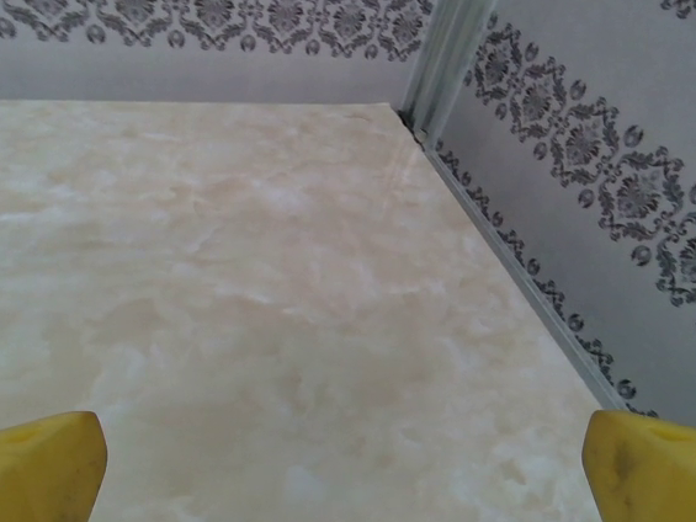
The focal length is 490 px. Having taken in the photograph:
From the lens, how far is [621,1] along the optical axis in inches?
12.70

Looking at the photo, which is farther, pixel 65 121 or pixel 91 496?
pixel 65 121

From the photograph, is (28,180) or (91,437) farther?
(28,180)

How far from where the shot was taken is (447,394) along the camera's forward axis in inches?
10.72

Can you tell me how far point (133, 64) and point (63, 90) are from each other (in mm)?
59

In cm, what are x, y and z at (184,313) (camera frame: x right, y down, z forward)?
(-9.1, 2.9, 26.9)

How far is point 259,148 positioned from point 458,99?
0.220 metres

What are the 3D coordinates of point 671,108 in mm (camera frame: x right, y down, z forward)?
(203, -95, 301)

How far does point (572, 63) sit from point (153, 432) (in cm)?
37.4

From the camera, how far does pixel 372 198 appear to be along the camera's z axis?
1.237 feet

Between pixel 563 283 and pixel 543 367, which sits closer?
pixel 543 367

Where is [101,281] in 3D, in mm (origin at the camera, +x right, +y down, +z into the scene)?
(-138, 11, 270)

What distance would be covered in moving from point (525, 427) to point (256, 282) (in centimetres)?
17.5

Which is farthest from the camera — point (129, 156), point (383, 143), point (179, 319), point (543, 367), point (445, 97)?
point (445, 97)

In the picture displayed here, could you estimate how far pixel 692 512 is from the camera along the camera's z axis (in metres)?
0.068

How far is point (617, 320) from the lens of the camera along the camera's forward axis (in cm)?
34.8

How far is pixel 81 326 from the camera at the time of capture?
0.815 feet

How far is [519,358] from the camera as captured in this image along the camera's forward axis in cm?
30.2

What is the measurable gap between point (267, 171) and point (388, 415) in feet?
0.675

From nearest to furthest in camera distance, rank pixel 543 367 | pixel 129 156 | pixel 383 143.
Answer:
pixel 543 367 < pixel 129 156 < pixel 383 143

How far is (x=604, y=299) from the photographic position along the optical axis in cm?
35.6

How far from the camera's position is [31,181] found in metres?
0.308

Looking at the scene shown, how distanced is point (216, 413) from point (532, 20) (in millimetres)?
381
